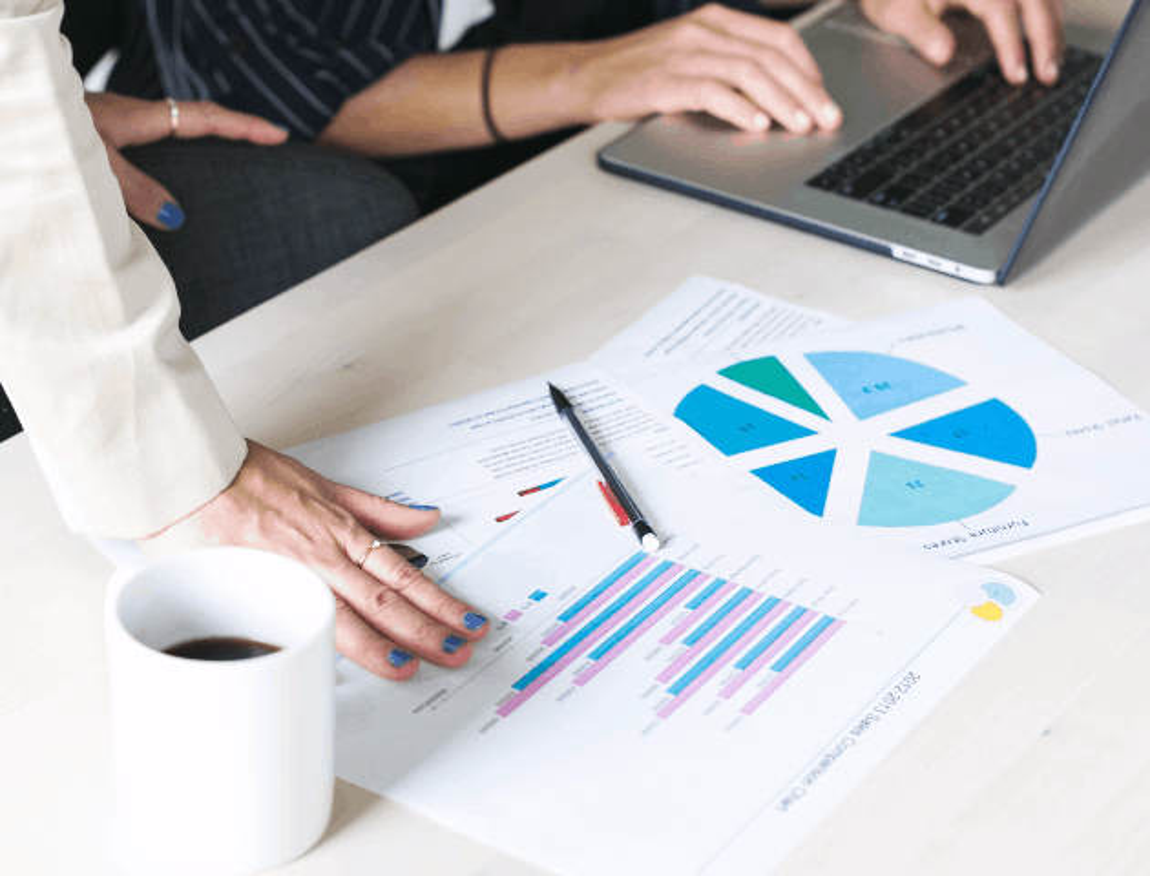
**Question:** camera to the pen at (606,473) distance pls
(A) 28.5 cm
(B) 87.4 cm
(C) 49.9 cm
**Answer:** (B) 87.4 cm

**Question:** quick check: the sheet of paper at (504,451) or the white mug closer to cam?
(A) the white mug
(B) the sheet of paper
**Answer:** (A) the white mug

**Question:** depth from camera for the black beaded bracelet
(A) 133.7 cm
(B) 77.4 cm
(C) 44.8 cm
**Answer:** (A) 133.7 cm

